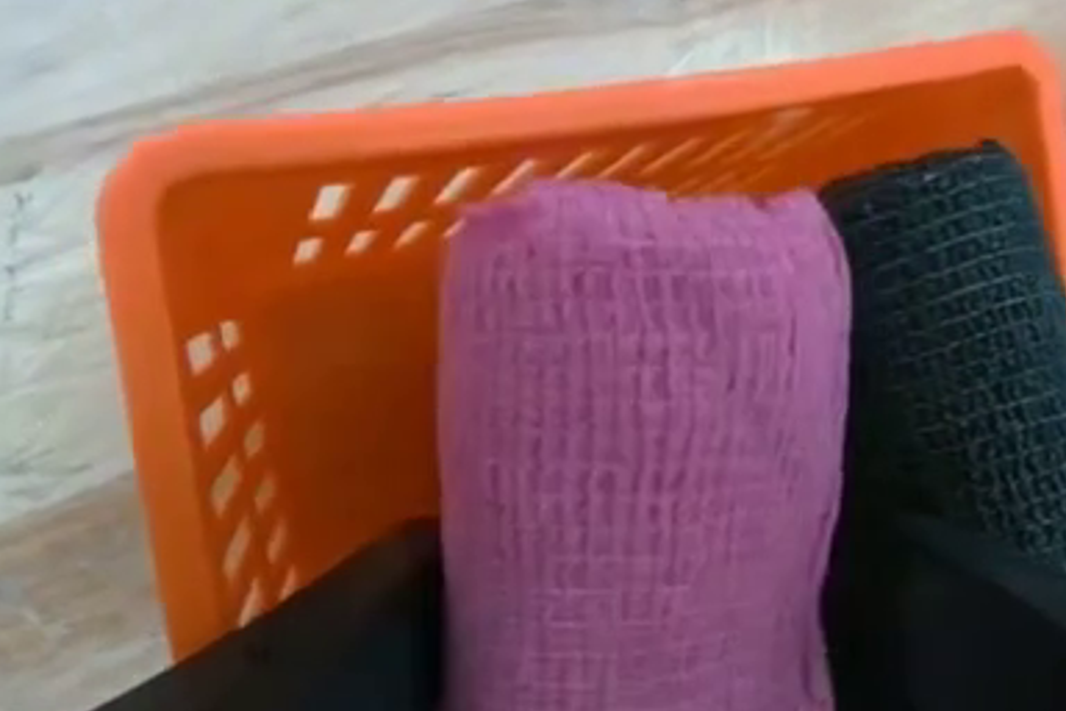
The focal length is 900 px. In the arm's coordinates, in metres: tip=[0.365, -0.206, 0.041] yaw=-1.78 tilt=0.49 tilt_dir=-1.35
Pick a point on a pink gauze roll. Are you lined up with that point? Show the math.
Pink gauze roll: at (634, 515)
Going straight down, the gripper lands at: (667, 542)
Gap right in the picture ≈ -0.015 m
Gap up in the picture ≈ 0.010 m
Picture right, in the arm's axes = (cos(yaw), sin(yaw)) = (cos(-1.78), sin(-1.78)) = (-0.208, -0.978)
Picture up, in the arm's axes = (-sin(yaw), cos(yaw)) = (0.978, -0.208)
Move = gap right × picture right + gap up × picture up = -0.015 × (-0.208, -0.978) + 0.010 × (0.978, -0.208) = (0.013, 0.013) m
New position = tip + move = (0.365, -0.206) + (0.013, 0.013) = (0.378, -0.193) m
Length of the move = √(0.013² + 0.013²) = 0.018 m
Lined up (within 0.02 m)? 0.018 < 0.02, so yes
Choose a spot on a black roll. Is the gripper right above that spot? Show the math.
Black roll: at (973, 376)
Going straight down, the gripper lands at: (667, 542)
Gap right in the picture ≈ 0.032 m
Gap up in the picture ≈ 0.020 m
Picture right, in the arm's axes = (cos(yaw), sin(yaw)) = (cos(-1.78), sin(-1.78)) = (-0.208, -0.978)
Picture up, in the arm's axes = (-sin(yaw), cos(yaw)) = (0.978, -0.208)
Move = gap right × picture right + gap up × picture up = 0.032 × (-0.208, -0.978) + 0.020 × (0.978, -0.208) = (0.013, -0.035) m
New position = tip + move = (0.365, -0.206) + (0.013, -0.035) = (0.378, -0.241) m
Length of the move = √(0.013² + (-0.035)²) = 0.037 m
Lined up (within 0.02 m)? 0.037 ≥ 0.02, so no
